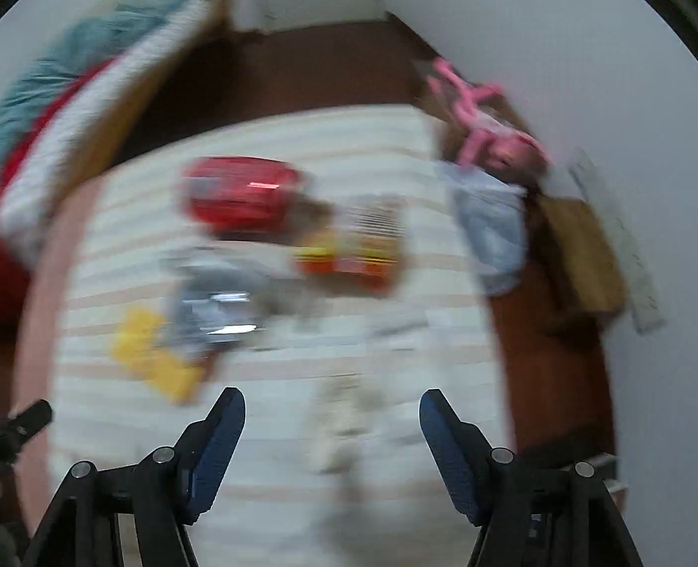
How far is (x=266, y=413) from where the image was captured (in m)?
0.217

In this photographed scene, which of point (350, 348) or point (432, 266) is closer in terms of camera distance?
point (350, 348)

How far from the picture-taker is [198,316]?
22.1 centimetres

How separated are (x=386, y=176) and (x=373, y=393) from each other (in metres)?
0.218

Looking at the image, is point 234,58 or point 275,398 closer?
point 275,398

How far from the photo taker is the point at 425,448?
199mm

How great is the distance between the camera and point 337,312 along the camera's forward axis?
25.0 centimetres

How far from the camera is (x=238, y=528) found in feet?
0.563

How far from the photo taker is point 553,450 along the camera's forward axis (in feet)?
1.760

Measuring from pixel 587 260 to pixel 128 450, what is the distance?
2.648 feet

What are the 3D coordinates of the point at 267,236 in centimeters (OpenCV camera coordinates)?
(-7.6, -4.6, 28.3)

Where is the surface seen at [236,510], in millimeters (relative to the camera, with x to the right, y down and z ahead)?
(-86, 175, 179)

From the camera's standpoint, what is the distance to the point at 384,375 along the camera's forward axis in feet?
0.737

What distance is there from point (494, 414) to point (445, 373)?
5.4 cm

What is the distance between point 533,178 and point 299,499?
2.975ft

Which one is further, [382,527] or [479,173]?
[479,173]

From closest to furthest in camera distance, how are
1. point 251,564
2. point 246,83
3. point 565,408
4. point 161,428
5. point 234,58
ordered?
point 251,564 < point 161,428 < point 565,408 < point 246,83 < point 234,58

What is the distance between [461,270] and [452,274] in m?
0.011

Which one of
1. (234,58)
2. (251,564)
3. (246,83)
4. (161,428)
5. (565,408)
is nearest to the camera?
(251,564)

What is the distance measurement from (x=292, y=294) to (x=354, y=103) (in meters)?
1.143

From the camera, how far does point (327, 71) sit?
124.5 cm

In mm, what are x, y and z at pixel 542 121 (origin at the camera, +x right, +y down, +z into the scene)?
(538, -463, 646)

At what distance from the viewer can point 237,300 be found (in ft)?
0.734
